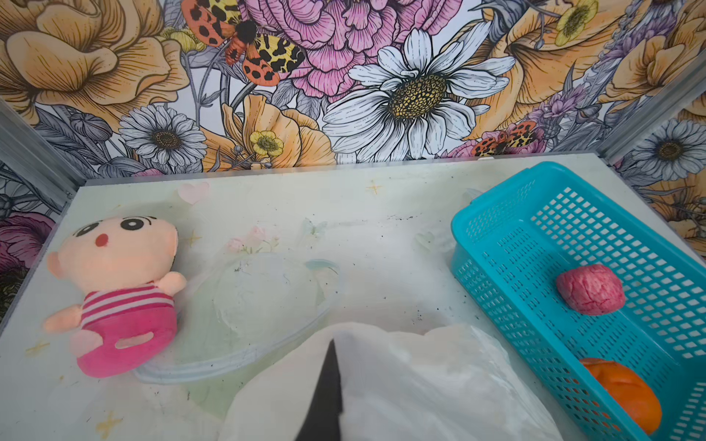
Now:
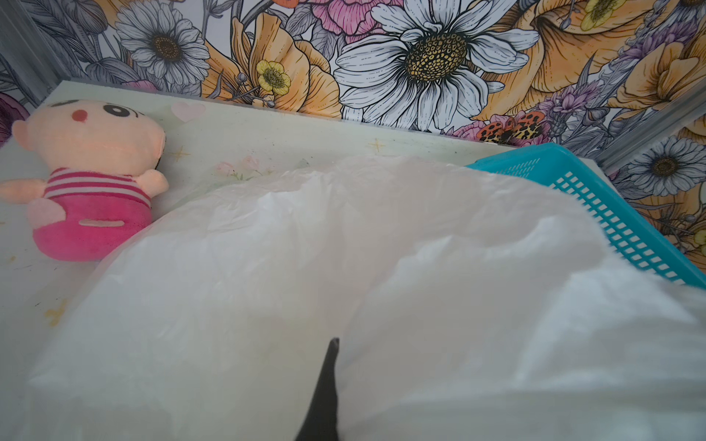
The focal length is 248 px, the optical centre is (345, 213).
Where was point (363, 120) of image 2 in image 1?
[357, 161]
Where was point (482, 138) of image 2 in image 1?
[477, 153]
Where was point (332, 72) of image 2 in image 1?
[321, 128]
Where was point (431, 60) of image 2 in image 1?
[414, 100]
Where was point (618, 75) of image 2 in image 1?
[603, 75]
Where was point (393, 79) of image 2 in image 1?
[380, 123]
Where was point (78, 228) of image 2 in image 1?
[115, 351]
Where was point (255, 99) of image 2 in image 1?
[253, 164]
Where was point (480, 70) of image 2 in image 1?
[463, 98]
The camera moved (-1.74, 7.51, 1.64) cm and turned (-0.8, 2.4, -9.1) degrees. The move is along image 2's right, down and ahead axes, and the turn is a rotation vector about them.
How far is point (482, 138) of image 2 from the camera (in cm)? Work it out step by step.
Match in image 1: (477, 153)
Lens distortion: small
With the camera's turn undone = (477, 153) rotated by (0.8, -2.4, 9.1) degrees = (472, 171)
Parallax in y = 171 - 138 = 33 px
Pixels from centre = 171 - 213 = -42 px
Depth = (focal length * move down - pixels from centre * move ahead) / parallax = (248 * 7.51 - (-42) * 1.64) / 33 = (1862.48 - (-68.88)) / 33 = 1931.36 / 33 = 58.5 cm
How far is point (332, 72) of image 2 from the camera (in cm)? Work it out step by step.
Match in image 1: (321, 128)
Lens distortion: small, but non-square pixels can throw off triangulation
Depth ~ 44.6 cm
